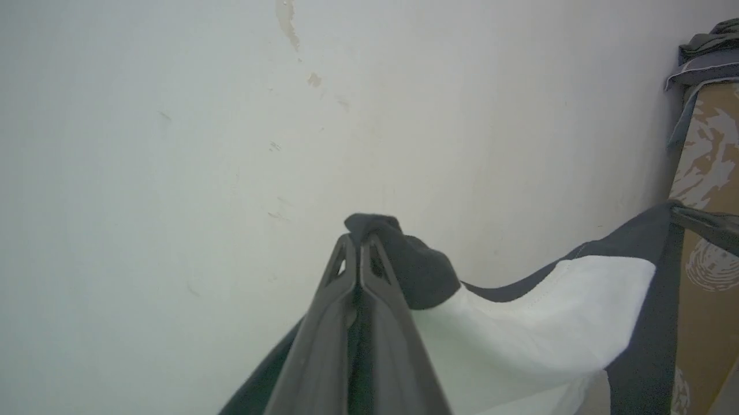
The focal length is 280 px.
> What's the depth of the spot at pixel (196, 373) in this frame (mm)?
394 millimetres
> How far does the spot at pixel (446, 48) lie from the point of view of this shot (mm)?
424 millimetres
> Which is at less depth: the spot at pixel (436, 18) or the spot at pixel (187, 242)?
the spot at pixel (187, 242)
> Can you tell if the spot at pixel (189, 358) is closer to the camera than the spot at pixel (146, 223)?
no
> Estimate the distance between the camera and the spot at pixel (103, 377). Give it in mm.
350 millimetres
